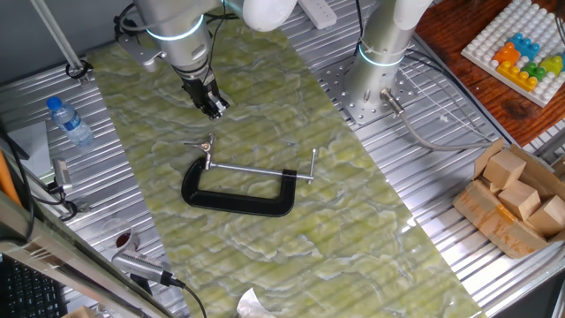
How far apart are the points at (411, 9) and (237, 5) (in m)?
0.472
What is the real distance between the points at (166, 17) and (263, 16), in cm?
15.5
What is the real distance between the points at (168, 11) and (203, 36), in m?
0.097
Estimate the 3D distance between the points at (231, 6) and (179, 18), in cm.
8.7
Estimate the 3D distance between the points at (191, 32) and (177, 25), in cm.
3.5
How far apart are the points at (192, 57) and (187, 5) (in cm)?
11.0
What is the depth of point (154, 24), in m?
0.650
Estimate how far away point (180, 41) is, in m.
0.687
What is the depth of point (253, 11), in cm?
59.5
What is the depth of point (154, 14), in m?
0.629
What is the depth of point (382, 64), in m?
1.077
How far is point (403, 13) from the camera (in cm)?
91.2
